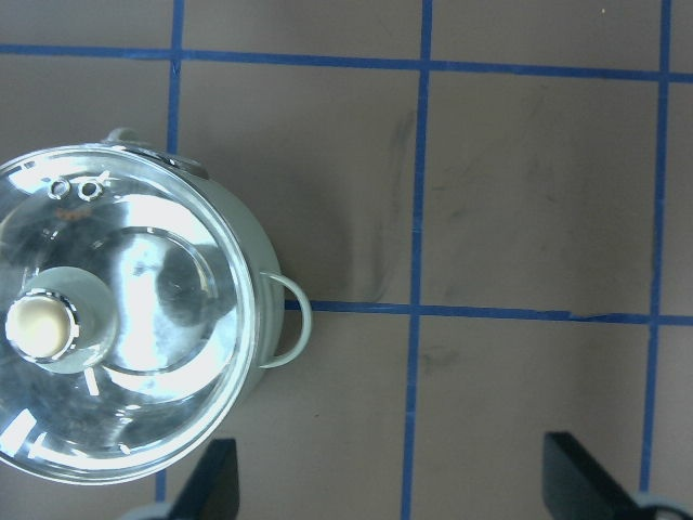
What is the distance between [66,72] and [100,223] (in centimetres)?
19.0

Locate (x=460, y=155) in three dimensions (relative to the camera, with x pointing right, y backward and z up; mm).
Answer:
(105, -487, 99)

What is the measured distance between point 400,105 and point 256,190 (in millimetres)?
162

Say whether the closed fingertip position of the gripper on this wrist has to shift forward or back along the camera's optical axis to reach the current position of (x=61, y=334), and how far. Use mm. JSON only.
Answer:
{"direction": "forward", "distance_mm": 139}

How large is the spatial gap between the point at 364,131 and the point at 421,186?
0.254 feet

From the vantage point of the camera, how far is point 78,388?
40.3 cm

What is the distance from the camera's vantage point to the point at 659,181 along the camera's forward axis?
1.604ft

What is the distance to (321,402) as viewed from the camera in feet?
1.614

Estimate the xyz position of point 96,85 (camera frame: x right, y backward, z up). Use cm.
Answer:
(-24.8, -48.3, 16.6)

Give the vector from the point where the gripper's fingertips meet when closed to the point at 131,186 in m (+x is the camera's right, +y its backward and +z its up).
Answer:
(-0.176, -0.214, 0.112)

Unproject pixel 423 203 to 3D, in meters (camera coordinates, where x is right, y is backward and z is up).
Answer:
(0.069, -0.488, 0.052)

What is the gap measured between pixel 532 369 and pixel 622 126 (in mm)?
254

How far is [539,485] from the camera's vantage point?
0.495m

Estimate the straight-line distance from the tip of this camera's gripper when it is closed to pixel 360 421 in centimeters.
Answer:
34.8

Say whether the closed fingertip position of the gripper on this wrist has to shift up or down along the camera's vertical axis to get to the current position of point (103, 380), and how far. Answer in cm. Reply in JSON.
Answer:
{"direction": "down", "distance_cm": 4.0}

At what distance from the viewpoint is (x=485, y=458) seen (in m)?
0.494

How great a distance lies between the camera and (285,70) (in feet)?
1.589

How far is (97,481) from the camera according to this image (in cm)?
35.7

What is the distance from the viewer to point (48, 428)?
1.284 ft

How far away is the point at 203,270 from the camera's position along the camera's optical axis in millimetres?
405

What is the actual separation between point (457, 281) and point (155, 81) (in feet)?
1.153

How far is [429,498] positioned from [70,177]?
0.430m
